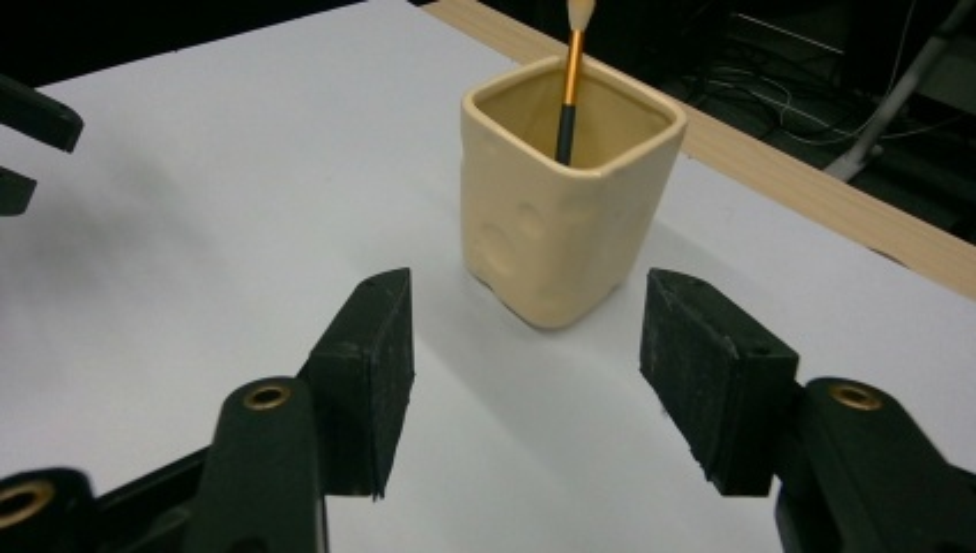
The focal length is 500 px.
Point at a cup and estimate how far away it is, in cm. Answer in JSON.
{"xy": [553, 217], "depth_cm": 20.7}
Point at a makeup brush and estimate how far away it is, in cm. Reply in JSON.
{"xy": [567, 123], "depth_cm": 25.3}
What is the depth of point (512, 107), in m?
0.250
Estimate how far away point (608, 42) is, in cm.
159.6
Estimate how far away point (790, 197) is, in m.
0.395
